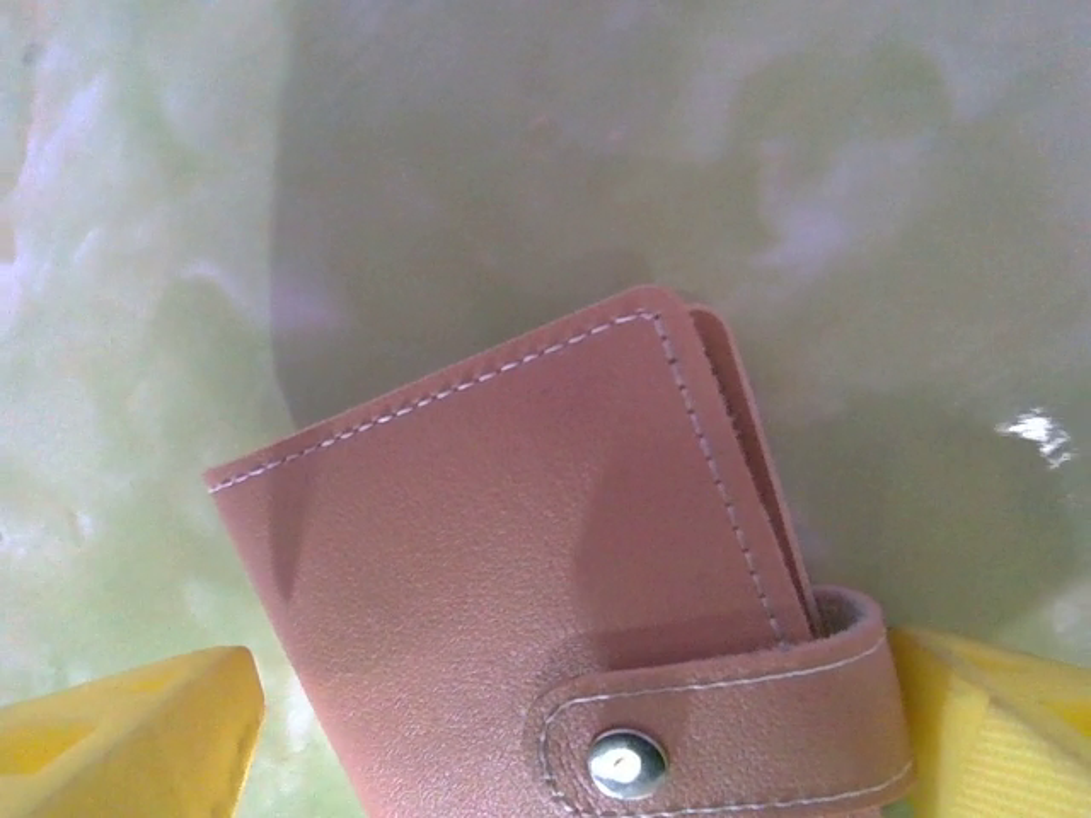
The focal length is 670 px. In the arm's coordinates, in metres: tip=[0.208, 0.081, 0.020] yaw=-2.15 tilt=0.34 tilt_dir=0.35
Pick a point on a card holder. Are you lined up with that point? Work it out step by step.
Card holder: pixel (524, 566)
Spot straight below the gripper: (562, 670)
Gap right in the picture ≈ -0.001 m
Gap up in the picture ≈ 0.021 m
Picture right, in the arm's axes = (cos(yaw), sin(yaw)) = (cos(-2.15), sin(-2.15)) = (-0.547, -0.837)
Picture up, in the arm's axes = (-sin(yaw), cos(yaw)) = (0.837, -0.547)
Move = gap right * picture right + gap up * picture up = -0.001 * (-0.547, -0.837) + 0.021 * (0.837, -0.547) = (0.018, -0.011) m
Goal = tip + move = (0.208, 0.081) + (0.018, -0.011) = (0.226, 0.070) m
Length of the move = sqrt(0.018^2 + (-0.011)^2) = 0.021 m
Lined up (within 0.02 m)? 0.021 >= 0.02, so no
